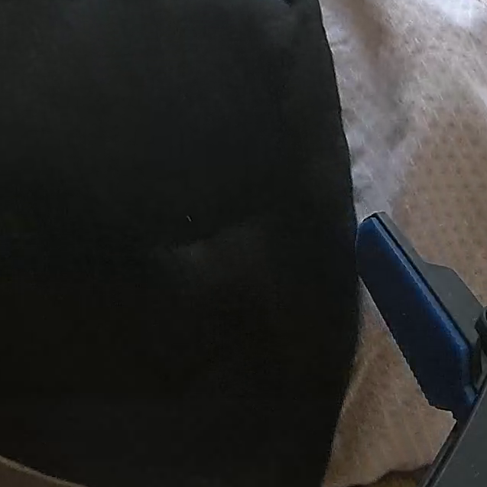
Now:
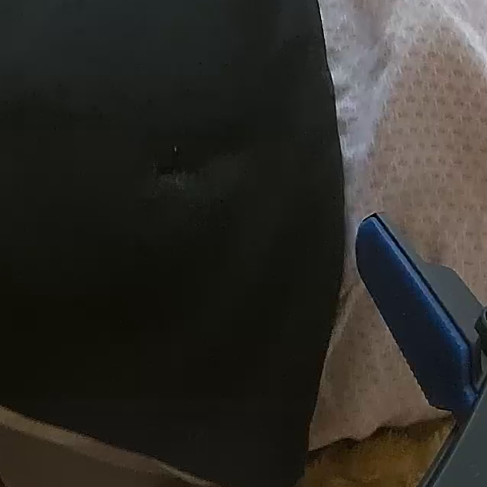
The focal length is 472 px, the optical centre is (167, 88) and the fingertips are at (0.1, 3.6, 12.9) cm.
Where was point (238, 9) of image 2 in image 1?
[251, 66]
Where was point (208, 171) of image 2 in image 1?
[221, 242]
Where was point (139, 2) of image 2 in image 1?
[147, 56]
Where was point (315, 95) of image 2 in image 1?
[331, 164]
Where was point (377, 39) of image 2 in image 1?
[394, 105]
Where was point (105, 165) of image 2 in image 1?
[116, 233]
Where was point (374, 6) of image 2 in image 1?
[393, 70]
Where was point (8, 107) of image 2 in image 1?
[14, 165]
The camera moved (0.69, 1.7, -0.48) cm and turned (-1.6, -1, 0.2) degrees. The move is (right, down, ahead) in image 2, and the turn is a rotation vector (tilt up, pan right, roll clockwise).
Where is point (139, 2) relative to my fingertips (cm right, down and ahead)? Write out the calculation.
Match in image 1: (147, 56)
Lens distortion: small
Without the rotation = (147, 56) rotated by (1.6, 1, -0.2) degrees = (155, 43)
Parallax in y = 43 - 2 = 41 px
Pixels from centre = 43 - 88 = -45 px
Depth = (focal length * move down - pixels from centre * move ahead) / parallax = (472 * 1.7 - (-45) * (-0.48)) / 41 = (802.4 - 21.6) / 41 = 780.8 / 41 = 19.0 cm
Right of the camera = (x - centre x) * depth / focal length = (139 - 167) * 19.0 / 472 = -1.1 cm
Down from the camera = (y - centre y) * depth / focal length = (2 - 88) * 19.0 / 472 = -3.5 cm
Offset = (right, down, depth) - fingertips = (-1.1, -3.5, 19.0) - (0.1, 3.6, 12.9) = (-1.2, -7.1, 6.1) cm
If I closed now, would that point be between the fingertips? no
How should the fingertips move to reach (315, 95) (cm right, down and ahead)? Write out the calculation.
Match in image 1: (331, 164)
Lens distortion: too large to triangulate
Depth ≈ 14.2 cm
Right of the camera = (x - centre x) * depth / focal length = (315 - 167) * 14.2 / 472 = 4.5 cm
Down from the camera = (y - centre y) * depth / focal length = (95 - 88) * 14.2 / 472 = 0.2 cm
Offset = (right, down, depth) - fingertips = (4.5, 0.2, 14.2) - (0.1, 3.6, 12.9) = (4.4, -3.4, 1.3) cm
If I closed now, would that point be between the fingertips? no
